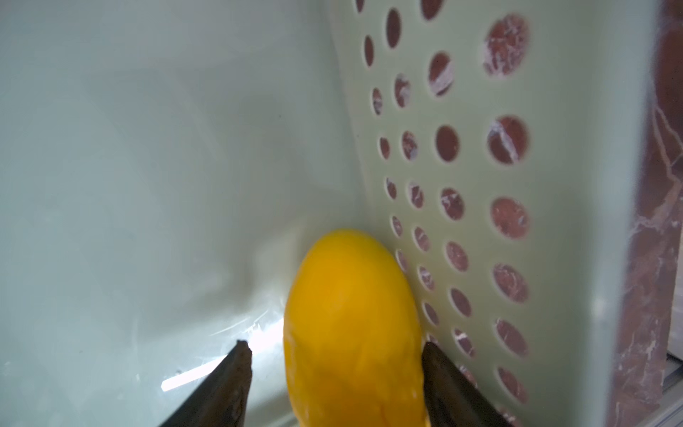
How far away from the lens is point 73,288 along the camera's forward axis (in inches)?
3.44

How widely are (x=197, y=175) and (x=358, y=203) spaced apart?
0.212ft

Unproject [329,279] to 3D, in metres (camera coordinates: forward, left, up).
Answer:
(0.088, 0.001, -0.022)

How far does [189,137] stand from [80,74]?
3.4cm

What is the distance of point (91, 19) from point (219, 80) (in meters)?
0.037

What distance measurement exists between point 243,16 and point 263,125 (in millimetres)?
33

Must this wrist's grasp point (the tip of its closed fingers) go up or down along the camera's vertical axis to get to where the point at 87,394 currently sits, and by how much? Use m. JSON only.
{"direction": "down", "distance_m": 0.017}

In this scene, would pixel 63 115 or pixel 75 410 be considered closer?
pixel 63 115

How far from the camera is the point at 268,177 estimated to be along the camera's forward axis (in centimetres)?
9.6

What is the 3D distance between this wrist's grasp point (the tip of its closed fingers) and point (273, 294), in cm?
3.5

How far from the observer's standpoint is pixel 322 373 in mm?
81

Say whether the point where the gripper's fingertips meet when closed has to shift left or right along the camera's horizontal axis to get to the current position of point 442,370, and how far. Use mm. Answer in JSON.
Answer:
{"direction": "right", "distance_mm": 34}

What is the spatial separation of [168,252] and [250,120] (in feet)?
0.188

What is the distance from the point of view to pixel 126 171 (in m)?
0.084

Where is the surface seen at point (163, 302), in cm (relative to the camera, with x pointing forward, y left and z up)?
(9.7, 6.9, -3.3)

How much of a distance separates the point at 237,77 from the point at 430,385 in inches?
4.82

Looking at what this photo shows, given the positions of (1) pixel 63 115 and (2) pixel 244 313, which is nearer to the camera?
(1) pixel 63 115

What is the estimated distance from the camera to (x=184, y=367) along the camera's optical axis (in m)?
0.104

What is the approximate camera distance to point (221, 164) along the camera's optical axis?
0.091 meters

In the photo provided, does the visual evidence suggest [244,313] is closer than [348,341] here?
No

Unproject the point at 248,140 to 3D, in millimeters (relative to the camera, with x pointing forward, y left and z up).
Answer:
(91, 32, 26)

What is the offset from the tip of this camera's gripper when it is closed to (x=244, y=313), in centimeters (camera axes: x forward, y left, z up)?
(1.0, 4.0, 1.0)

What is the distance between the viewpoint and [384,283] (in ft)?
0.290

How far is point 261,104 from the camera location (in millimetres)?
89

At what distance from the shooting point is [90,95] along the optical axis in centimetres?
7.7
